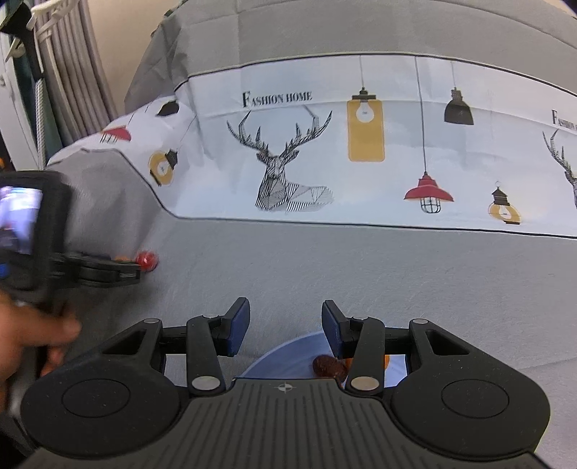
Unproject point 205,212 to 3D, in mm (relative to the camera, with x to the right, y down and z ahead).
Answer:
(-139, -49, 445)

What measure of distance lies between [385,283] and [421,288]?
0.139 ft

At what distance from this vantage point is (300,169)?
1.463 ft

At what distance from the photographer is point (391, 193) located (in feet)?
1.282

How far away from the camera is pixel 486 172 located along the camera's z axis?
35.2cm

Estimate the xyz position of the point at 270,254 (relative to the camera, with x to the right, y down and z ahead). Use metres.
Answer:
(-0.021, 0.017, 0.349)

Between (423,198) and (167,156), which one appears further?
(167,156)

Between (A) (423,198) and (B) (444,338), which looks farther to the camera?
(A) (423,198)

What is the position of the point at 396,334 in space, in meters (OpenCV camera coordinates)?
(0.040, 0.034, 0.088)

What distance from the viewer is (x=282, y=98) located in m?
0.440

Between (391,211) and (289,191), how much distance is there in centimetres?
16.7

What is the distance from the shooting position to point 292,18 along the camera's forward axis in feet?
1.205

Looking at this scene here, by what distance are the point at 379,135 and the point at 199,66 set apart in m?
0.368

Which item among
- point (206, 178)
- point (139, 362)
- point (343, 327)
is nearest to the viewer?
point (139, 362)

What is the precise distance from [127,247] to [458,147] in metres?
0.555

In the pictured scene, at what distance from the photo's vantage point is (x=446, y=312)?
241 mm

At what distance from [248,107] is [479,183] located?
0.431 metres

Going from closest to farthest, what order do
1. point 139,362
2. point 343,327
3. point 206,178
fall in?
point 139,362
point 343,327
point 206,178

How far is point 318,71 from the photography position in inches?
15.94

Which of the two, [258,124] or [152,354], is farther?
[258,124]

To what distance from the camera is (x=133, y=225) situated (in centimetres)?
37.1

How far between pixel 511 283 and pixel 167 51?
802 mm

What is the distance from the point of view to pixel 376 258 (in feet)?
1.037
